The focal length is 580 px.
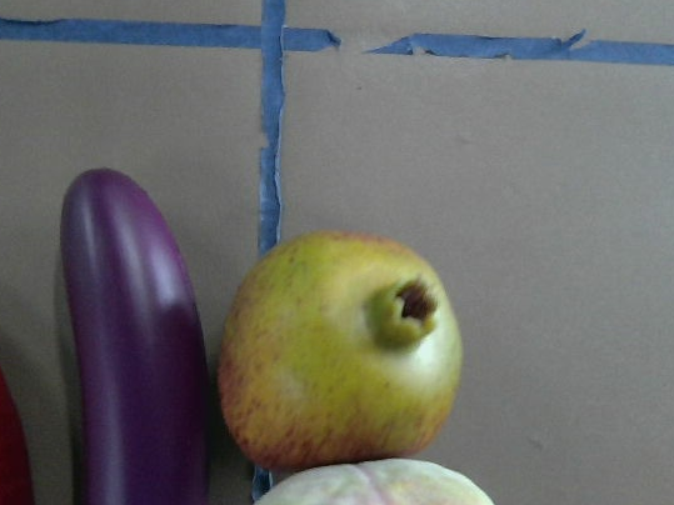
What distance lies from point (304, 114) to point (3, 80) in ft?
0.400

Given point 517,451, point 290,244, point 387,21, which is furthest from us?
point 387,21

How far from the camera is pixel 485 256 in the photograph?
0.793 feet

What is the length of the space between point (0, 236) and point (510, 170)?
208mm

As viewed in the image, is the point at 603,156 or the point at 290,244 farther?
the point at 603,156

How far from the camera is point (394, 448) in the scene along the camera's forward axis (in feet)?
0.528

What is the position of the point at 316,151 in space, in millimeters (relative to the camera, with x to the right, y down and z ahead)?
(-8, -42, 241)

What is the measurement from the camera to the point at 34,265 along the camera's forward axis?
22.1 centimetres

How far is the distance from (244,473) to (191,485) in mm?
35

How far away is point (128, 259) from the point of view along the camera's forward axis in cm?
19.1

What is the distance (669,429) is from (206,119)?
0.752 feet

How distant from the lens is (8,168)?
226 mm

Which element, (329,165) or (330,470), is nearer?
(330,470)

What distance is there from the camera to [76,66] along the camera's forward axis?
235mm

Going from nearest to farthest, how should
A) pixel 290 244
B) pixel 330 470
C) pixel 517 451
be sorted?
pixel 330 470 < pixel 290 244 < pixel 517 451

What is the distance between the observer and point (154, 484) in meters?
0.180

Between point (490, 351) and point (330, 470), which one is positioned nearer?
point (330, 470)

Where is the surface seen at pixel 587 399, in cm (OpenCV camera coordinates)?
(10.2, 6.0, 23.8)

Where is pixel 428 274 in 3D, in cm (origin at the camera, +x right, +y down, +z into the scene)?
(2.6, 0.6, 16.7)

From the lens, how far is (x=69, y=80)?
0.767 feet

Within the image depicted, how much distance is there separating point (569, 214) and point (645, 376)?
2.92 inches

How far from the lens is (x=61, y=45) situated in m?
0.236

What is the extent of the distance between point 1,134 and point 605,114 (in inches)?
9.96
